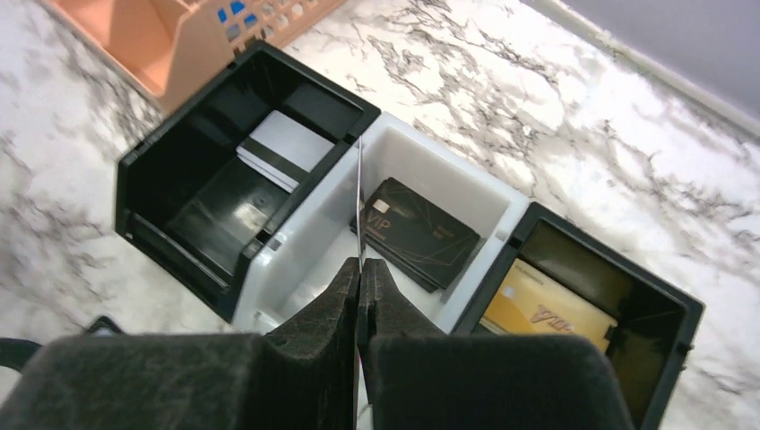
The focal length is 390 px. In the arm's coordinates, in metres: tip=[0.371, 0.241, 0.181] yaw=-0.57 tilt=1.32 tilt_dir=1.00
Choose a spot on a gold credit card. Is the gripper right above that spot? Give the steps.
Gold credit card: at (534, 306)
Going straight down, the gripper lands at: (373, 332)
Gap right in the image ≈ 0.122 m
Gap up in the image ≈ 0.015 m
Image right, in the arm's axes = (cos(yaw), sin(yaw)) = (cos(-0.57), sin(-0.57)) = (0.842, -0.540)
Image up, in the arm's axes = (-sin(yaw), cos(yaw)) = (0.540, 0.842)
Move = gap right × image right + gap up × image up = 0.122 × (0.842, -0.540) + 0.015 × (0.540, 0.842) = (0.111, -0.053) m
Target = tip + move = (0.371, 0.241) + (0.111, -0.053) = (0.482, 0.188) m
Length of the move = √(0.111² + (-0.053)²) = 0.123 m
Lined up (within 0.02 m)? 0.123 ≥ 0.02, so no
